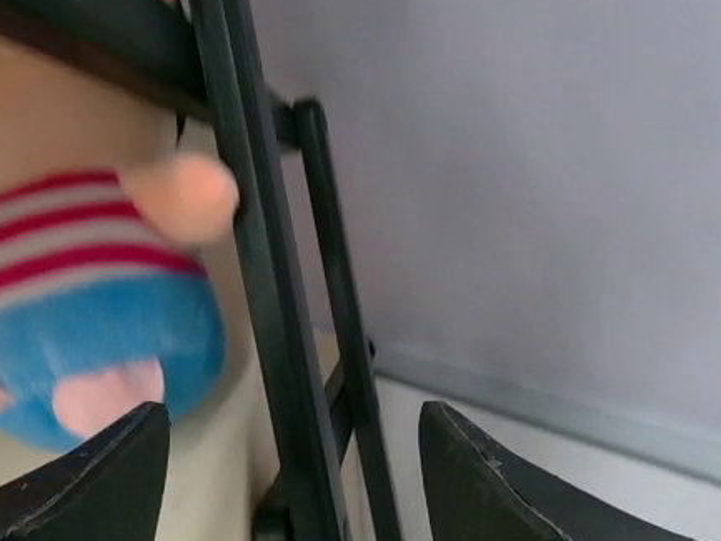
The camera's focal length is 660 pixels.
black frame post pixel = column 277, row 340
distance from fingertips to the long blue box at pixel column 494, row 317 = Can't see any long blue box
